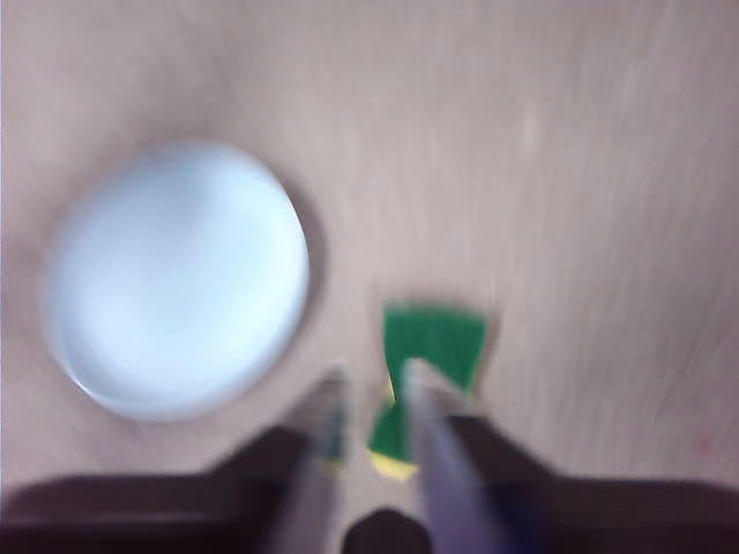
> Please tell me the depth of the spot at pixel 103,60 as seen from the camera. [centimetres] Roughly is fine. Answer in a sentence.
From the lens, the spot at pixel 103,60 is about 52 cm away.
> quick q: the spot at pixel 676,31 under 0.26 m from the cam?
no
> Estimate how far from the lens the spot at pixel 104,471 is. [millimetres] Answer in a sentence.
The camera is separated from the spot at pixel 104,471 by 367 mm.
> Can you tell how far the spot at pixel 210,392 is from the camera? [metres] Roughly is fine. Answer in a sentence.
Looking through the camera, the spot at pixel 210,392 is about 0.36 m away.
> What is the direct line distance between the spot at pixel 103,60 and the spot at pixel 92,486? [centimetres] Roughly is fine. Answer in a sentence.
The estimated distance from the spot at pixel 92,486 to the spot at pixel 103,60 is 57 cm.
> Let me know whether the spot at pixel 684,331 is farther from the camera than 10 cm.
yes
